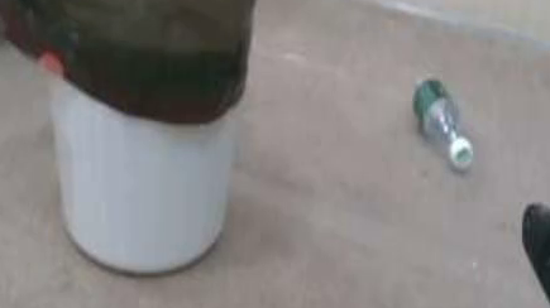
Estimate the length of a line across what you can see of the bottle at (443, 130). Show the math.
True size ≈ 14.6 cm
Opposite edges: (423, 80), (460, 170)
Apparent size = √((460 - 423)² + (170 - 80)²) = 97 px
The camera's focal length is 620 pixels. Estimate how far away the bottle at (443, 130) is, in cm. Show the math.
Depth = focal length × true size / apparent size = 620 × 14.6 / 97 = 93.3 cm
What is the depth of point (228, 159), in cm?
69.7
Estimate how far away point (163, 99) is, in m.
0.600
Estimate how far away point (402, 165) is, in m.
0.943
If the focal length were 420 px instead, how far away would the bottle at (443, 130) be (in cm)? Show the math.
Depth = focal length × true size / apparent size = 420 × 14.6 / 97 = 63.2 cm
